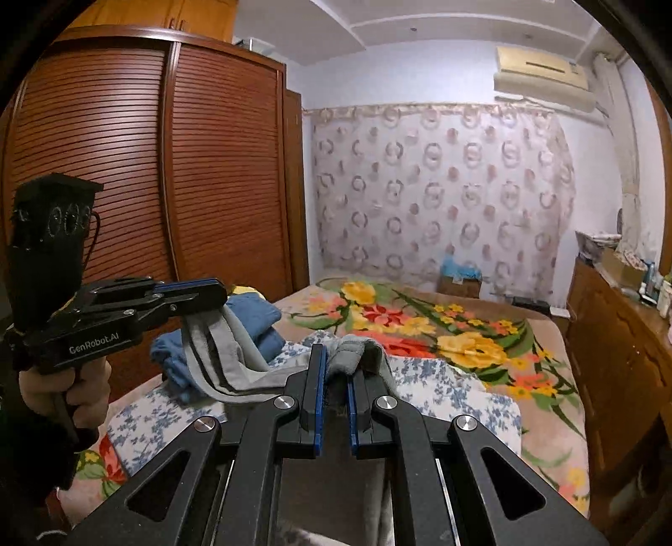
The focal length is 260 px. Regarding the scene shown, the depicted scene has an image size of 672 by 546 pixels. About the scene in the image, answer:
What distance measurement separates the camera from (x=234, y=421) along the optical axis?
0.242ft

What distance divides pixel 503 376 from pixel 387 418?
0.983m

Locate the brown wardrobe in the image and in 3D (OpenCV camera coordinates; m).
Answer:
[168,167], at (-0.601, -0.441, 0.751)

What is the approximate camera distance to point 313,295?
1415 millimetres

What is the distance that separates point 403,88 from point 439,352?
2.007 metres

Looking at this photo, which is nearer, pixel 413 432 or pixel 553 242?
pixel 413 432

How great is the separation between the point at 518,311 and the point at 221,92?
1.877m

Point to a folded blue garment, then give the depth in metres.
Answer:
(252,320), 0.499 metres

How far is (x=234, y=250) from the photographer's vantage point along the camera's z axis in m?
1.143

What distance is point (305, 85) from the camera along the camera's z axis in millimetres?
1990

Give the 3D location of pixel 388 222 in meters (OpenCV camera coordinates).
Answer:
(0.462, -0.549, 2.129)

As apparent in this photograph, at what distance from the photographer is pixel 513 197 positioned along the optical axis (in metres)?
1.562

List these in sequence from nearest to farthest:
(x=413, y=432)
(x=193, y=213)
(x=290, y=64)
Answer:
(x=413, y=432) < (x=193, y=213) < (x=290, y=64)

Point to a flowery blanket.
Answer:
(419, 320)

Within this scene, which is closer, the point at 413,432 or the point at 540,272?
the point at 413,432

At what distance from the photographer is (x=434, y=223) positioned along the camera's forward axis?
1.948 m

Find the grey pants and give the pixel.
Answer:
(235, 357)

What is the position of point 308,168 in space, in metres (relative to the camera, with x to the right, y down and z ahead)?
(-0.229, -1.116, 2.274)

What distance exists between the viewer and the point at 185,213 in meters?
0.873

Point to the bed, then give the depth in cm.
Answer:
(537,371), 77.5 cm

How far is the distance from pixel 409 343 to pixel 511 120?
72.22 inches

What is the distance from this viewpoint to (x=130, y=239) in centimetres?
69.6
